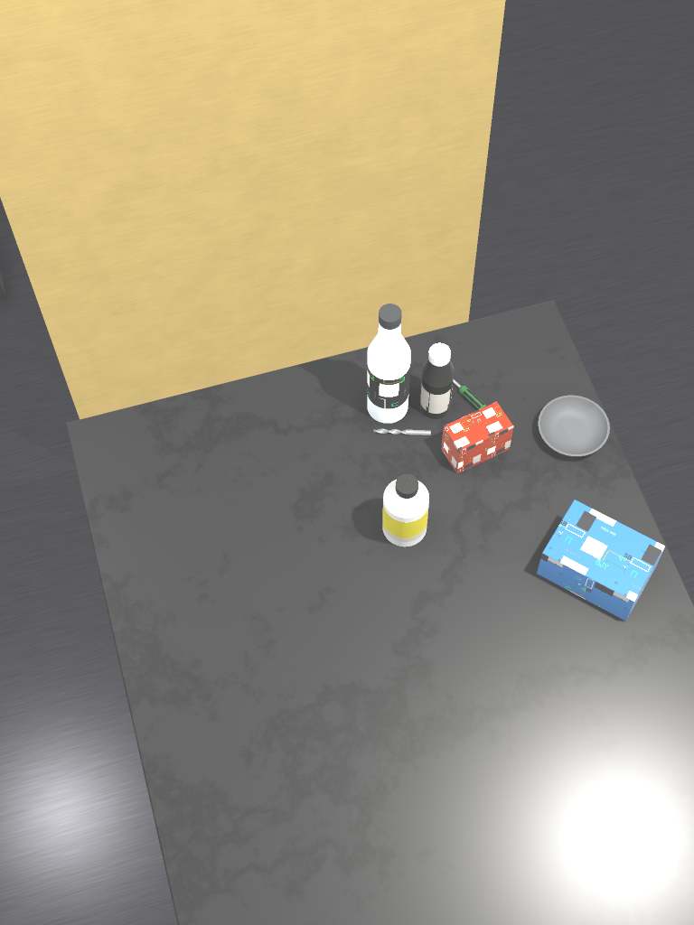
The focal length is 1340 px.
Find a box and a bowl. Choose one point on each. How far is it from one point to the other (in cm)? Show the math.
Box: at (600, 559), depth ~ 175.7 cm
Bowl: at (574, 425), depth ~ 193.0 cm
Difference across the image ~ 18.0 cm
Depth difference = 193.0 - 175.7 = 17.3 cm
Straight-line distance = sqrt(difference across the image**2 + depth difference**2) = sqrt(18.0**2 + 17.3**2) = 25.0 cm
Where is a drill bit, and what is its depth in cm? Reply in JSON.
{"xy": [405, 432], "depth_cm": 192.5}
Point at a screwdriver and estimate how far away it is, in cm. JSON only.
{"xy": [470, 397], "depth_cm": 194.5}
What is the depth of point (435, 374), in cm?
184.9
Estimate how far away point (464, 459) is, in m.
1.870
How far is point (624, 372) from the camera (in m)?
2.861
